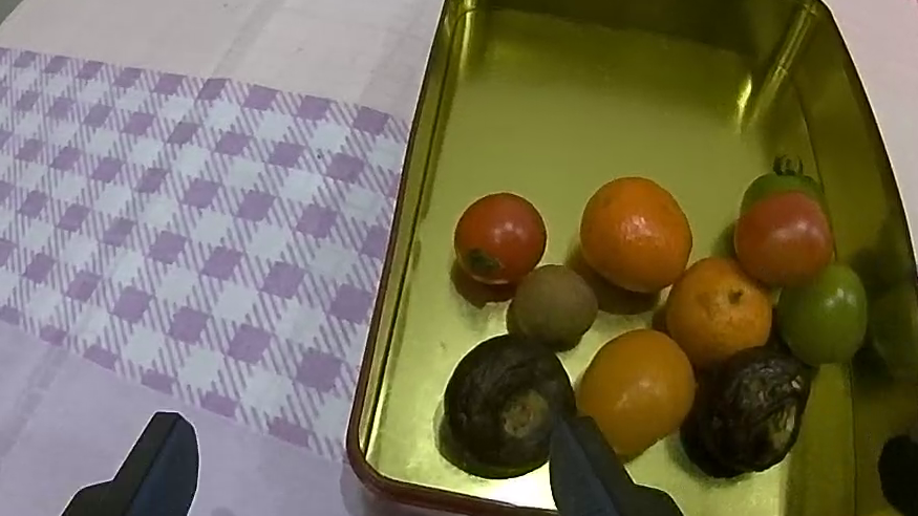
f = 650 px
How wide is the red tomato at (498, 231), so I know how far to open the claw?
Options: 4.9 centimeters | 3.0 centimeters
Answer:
3.0 centimeters
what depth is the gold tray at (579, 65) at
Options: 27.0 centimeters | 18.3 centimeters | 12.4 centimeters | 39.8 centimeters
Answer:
27.0 centimeters
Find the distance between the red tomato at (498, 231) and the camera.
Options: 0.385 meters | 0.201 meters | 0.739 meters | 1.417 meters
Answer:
0.201 meters
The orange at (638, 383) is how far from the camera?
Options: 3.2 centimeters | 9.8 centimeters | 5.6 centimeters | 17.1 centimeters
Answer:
17.1 centimeters
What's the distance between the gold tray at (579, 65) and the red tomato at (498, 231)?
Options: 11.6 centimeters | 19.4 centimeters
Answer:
11.6 centimeters
